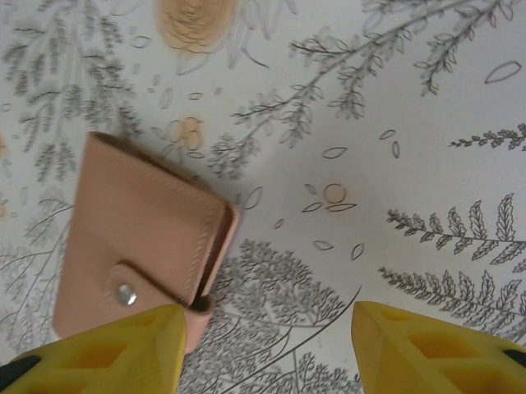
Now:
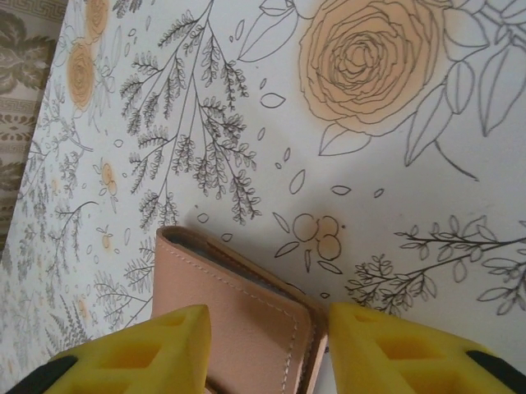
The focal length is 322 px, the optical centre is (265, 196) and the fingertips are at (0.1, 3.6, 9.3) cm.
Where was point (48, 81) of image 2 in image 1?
out of view
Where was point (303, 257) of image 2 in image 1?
[177, 154]
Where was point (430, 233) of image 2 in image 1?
[249, 108]
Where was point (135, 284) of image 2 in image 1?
[37, 240]
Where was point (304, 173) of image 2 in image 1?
[169, 91]
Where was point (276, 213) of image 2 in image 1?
[154, 127]
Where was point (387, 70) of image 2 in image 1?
[210, 8]
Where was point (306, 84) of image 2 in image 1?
[162, 25]
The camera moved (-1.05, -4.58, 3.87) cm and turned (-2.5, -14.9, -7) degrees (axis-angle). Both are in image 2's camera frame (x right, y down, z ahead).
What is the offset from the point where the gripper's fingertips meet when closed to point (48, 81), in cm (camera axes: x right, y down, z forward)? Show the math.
Same point in image 1: out of view, so can't triangulate
Depth ≈ 23.0 cm
Right of the camera ≈ -15.8 cm
Down from the camera ≈ -8.4 cm
Offset = (right, down, depth) − fingertips = (-15.8, -8.4, 23.0) − (0.1, 3.6, 9.3) = (-15.9, -12.0, 13.7) cm
Would closing now pinch that exact spot? no
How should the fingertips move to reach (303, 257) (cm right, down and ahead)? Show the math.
Same point in image 1: (177, 154)
Lens distortion: small
Without the rotation = (177, 154) rotated by (2.5, 14.9, 7) degrees = (269, 136)
Parallax in y = 136 − 257 = -121 px
Pixels from centre = 136 − 196 = -60 px
Depth = (focal length × move down − pixels from centre × move ahead) / parallax = (322 × (-4.58) − (-60) × 3.87) / (-121) = (-1474.76 − (-232.2)) / (-121) = -1242.56 / (-121) = 10.3 cm
Right of the camera = (x − centre x) × depth / focal length = (303 − 265) × 10.3 / 322 = 1.2 cm
Down from the camera = (y − centre y) × depth / focal length = (257 − 196) × 10.3 / 322 = 2.0 cm
Offset = (right, down, depth) − fingertips = (1.2, 2.0, 10.3) − (0.1, 3.6, 9.3) = (1.1, -1.6, 1.0) cm
Would closing now pinch that exact spot? maybe
